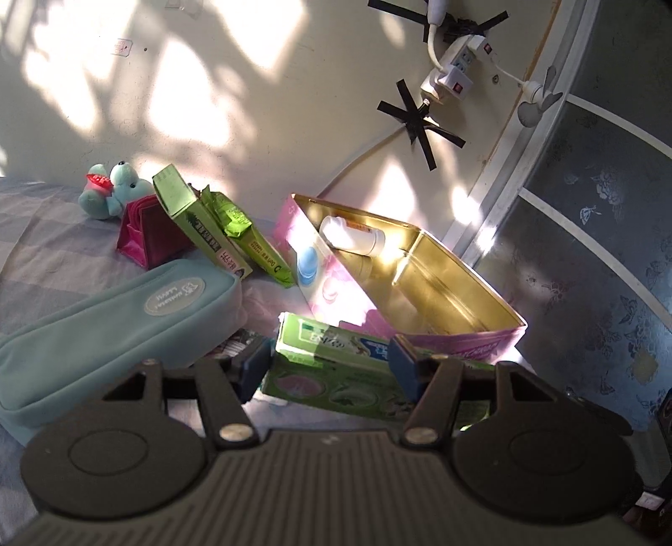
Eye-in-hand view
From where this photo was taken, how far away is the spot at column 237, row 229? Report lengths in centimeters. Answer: 27.6 centimeters
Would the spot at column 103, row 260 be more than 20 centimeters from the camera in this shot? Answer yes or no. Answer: yes
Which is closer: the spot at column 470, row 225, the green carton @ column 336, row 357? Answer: the green carton @ column 336, row 357
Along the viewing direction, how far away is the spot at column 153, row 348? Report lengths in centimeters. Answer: 17.0 centimeters
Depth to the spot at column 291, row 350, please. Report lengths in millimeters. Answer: 139 millimeters
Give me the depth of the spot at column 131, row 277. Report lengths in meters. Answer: 0.265 meters
